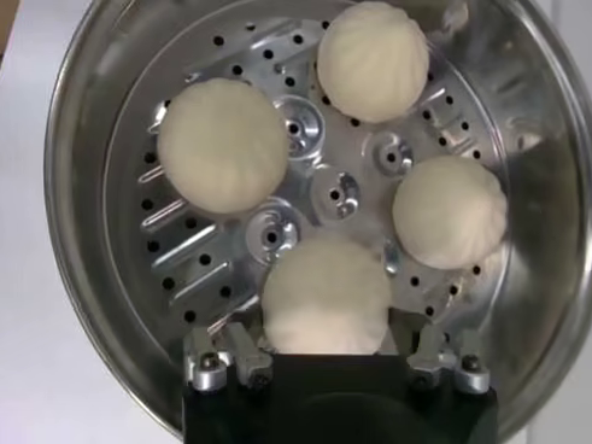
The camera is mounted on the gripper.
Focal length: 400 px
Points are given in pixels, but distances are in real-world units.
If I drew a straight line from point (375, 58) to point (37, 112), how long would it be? Around 31.1 centimeters.
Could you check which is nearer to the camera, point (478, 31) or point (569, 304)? Point (569, 304).
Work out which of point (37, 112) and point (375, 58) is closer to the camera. Point (375, 58).
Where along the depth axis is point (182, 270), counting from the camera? Around 23.2 centimeters.
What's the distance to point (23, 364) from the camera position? Around 33.6 centimeters.
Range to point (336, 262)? Around 23.5 centimeters.
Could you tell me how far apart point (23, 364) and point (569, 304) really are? Around 40.5 centimeters.
